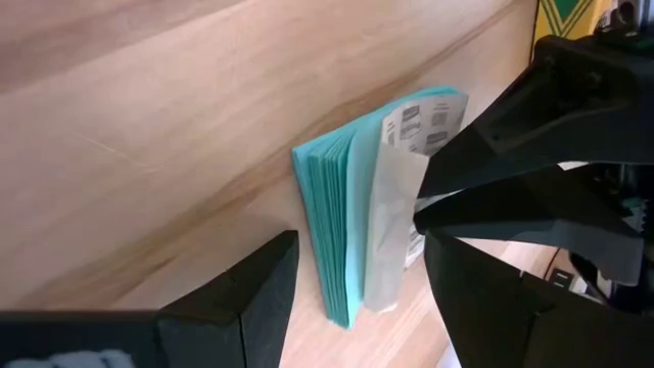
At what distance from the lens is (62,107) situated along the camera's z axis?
2.43 inches

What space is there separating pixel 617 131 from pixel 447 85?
0.216 ft

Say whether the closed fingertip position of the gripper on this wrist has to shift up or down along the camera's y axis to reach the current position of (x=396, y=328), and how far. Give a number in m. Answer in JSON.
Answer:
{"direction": "down", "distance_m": 0.059}

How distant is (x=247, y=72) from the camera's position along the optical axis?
8.4 centimetres

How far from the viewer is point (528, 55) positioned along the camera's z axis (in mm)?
199

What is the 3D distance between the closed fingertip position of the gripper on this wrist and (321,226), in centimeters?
1.4

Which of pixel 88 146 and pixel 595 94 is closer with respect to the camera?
pixel 88 146

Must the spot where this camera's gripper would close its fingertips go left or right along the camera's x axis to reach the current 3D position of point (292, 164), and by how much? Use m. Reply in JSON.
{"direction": "left", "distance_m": 0.022}

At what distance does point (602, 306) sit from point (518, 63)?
175 millimetres

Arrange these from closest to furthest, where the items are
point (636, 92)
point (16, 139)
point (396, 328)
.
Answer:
point (16, 139) < point (636, 92) < point (396, 328)

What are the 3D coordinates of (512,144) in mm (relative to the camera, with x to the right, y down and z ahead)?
(63, -14, 113)

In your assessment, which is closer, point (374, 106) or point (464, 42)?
point (374, 106)

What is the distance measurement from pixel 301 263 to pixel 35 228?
0.074m

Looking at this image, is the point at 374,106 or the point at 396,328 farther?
the point at 396,328

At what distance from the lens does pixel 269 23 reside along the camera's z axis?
84 mm

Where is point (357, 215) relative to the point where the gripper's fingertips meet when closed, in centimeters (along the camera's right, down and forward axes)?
(-0.1, -0.9, 0.4)

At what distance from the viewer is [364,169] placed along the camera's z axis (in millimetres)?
111

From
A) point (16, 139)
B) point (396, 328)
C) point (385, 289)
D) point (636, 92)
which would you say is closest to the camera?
point (16, 139)

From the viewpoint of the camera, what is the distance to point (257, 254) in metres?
0.085

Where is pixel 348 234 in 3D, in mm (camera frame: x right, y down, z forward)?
(7, 16, 113)

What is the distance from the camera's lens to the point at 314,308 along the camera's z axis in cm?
12.8

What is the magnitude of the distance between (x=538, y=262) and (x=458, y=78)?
315 mm

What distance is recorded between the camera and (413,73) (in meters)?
0.129

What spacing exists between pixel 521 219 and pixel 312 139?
90 millimetres

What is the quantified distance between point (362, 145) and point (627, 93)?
7.7 centimetres

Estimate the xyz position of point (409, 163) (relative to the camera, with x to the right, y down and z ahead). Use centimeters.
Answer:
(2.7, -0.8, 11.3)

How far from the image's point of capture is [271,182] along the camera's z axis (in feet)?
0.323
